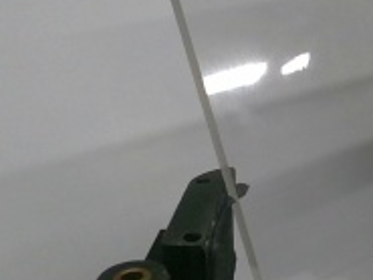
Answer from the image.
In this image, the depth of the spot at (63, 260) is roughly 6.9 inches.
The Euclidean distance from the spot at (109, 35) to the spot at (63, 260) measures 6.2 inches.
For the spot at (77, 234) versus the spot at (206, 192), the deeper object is the spot at (77, 234).
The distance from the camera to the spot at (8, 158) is 8.4 inches.
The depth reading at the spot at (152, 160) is 8.4 inches.
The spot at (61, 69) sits 10.3 inches from the camera.
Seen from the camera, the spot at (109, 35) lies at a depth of 11.3 inches.
